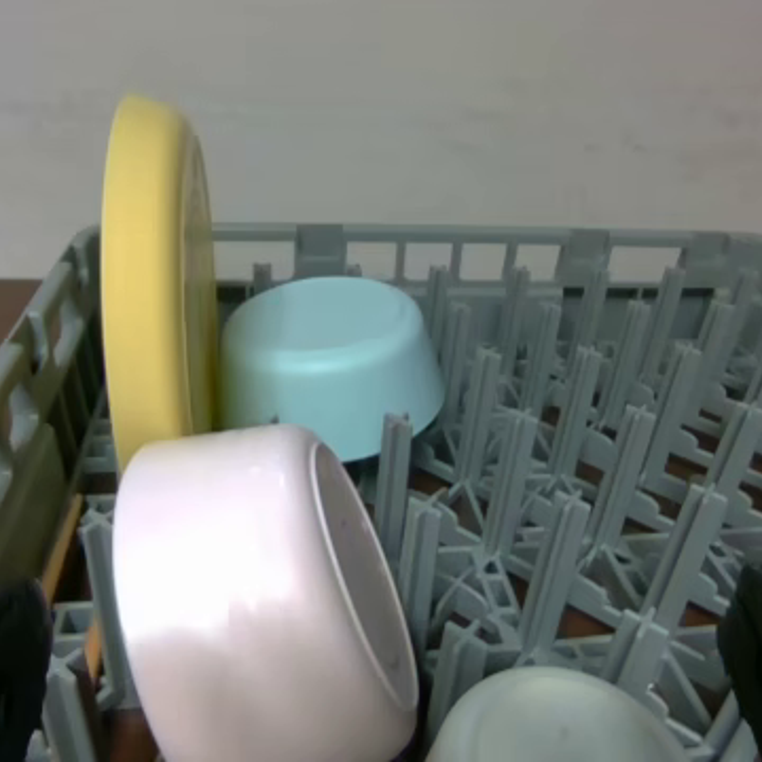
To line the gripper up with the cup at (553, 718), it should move 4 centimeters right and 6 centimeters down.
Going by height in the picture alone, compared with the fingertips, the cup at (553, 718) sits lower.
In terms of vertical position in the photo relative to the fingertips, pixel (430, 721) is further down.
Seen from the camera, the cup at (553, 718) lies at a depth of 15 centimeters.
